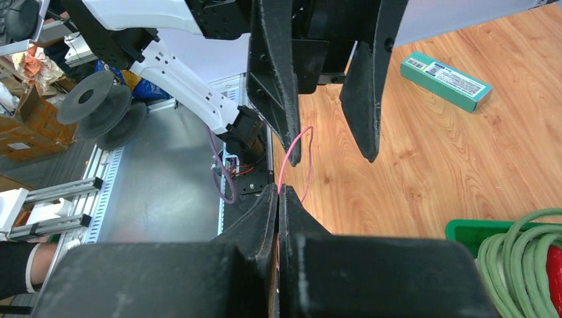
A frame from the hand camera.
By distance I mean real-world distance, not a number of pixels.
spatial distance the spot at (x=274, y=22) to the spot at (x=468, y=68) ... 65.0cm
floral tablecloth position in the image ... floral tablecloth not visible
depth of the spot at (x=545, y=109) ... 54.0cm
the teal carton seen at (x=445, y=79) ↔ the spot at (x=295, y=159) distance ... 55.5cm
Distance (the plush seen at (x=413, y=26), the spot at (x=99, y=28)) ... no plush in view
